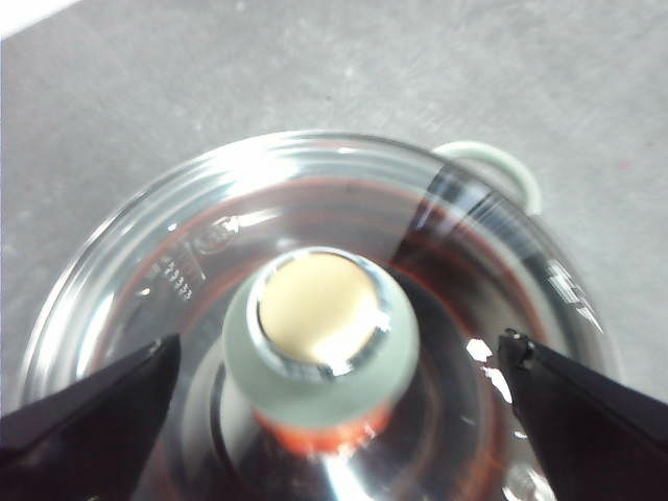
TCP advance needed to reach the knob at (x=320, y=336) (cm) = 1.5
